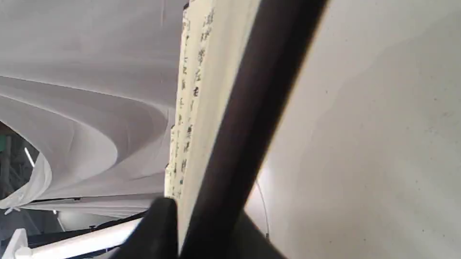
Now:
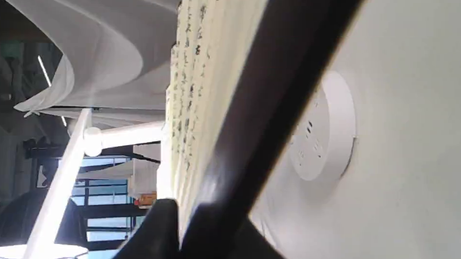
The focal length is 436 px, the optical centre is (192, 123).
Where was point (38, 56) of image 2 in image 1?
[25, 148]
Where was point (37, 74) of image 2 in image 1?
[25, 165]
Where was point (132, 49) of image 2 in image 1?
[106, 140]
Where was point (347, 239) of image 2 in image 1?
out of view
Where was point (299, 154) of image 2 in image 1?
hidden
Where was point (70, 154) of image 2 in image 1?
out of view
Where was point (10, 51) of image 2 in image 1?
out of view
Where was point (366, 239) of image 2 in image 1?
out of view
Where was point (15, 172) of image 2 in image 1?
out of view
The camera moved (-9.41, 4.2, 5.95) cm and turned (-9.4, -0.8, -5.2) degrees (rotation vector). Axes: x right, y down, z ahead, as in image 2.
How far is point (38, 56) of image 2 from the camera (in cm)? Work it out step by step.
Same point in image 1: (25, 148)
Lens distortion: small
With the camera's turn undone = (25, 148) rotated by (9.4, 0.8, 5.2) degrees = (32, 61)
Disparity in x = 32 − 38 = -6 px, too small to triangulate
Depth ≈ 532.1 cm
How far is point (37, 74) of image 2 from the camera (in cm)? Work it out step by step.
Same point in image 1: (25, 165)
Lens distortion: small
With the camera's turn undone = (25, 165) rotated by (9.4, 0.8, 5.2) degrees = (32, 78)
Disparity in x = 32 − 37 = -5 px, too small to triangulate
Depth ≈ 548.5 cm
